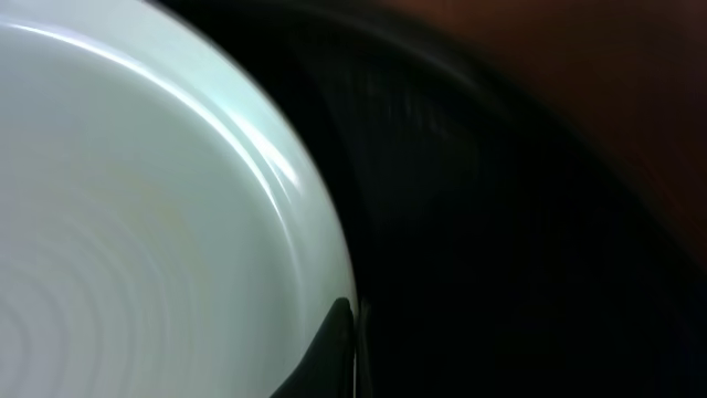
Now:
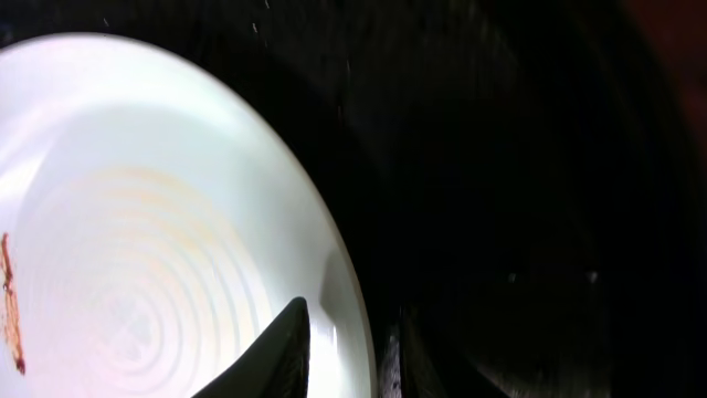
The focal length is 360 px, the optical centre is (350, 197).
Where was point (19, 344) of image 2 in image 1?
out of view
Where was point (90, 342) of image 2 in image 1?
out of view
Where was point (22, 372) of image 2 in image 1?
out of view
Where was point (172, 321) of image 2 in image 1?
out of view
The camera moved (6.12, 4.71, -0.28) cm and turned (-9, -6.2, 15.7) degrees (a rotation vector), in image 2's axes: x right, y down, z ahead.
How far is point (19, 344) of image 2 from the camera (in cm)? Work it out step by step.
Match in image 1: out of view, so can't triangulate
Estimated depth ≈ 14.6 cm
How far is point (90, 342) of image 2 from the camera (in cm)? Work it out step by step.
Match in image 1: out of view, so can't triangulate
Estimated depth ≈ 13.0 cm
